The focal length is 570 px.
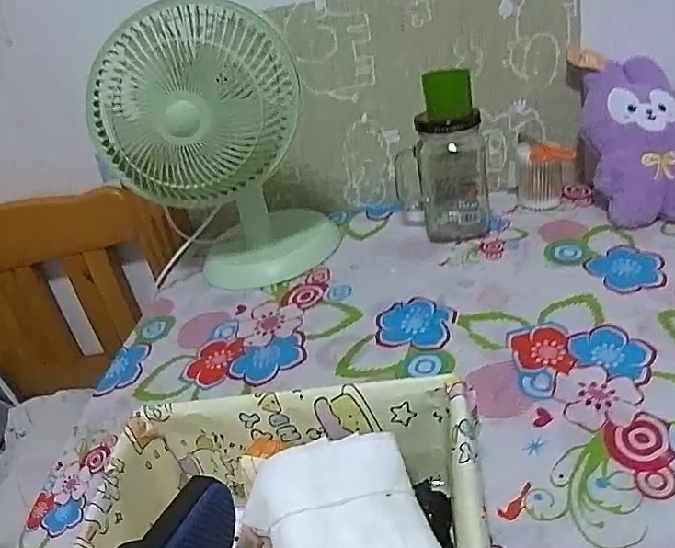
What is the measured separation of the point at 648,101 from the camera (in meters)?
0.56

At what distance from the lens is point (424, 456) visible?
30.0 cm

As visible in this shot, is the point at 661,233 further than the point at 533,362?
Yes

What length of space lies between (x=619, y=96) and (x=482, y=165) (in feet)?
0.63

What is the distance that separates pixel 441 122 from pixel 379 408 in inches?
14.35

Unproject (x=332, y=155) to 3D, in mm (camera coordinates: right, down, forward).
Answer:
(-10, -155, 736)

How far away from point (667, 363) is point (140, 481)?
378mm

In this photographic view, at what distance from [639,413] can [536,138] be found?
1.465 feet

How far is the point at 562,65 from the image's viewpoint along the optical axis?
0.64 metres

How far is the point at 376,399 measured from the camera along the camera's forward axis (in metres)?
0.29

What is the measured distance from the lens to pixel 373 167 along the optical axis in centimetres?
73.7

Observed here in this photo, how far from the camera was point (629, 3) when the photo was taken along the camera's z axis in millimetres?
580

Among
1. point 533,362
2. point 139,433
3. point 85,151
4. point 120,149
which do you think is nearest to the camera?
point 139,433

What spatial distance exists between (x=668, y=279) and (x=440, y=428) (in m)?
0.32

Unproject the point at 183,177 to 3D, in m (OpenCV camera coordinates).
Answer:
(-0.152, -0.093, 0.531)

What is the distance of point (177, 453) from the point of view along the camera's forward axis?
0.32 meters

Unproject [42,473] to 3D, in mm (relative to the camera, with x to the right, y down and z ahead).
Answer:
(-336, 203, 535)

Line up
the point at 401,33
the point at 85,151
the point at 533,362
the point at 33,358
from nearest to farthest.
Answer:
the point at 533,362 < the point at 401,33 < the point at 85,151 < the point at 33,358

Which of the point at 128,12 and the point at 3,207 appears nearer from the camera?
the point at 128,12

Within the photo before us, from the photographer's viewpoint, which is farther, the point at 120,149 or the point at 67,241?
the point at 67,241

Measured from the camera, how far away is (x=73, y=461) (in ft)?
1.42

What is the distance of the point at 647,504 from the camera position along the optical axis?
0.28 m

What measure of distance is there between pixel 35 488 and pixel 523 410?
0.50 m
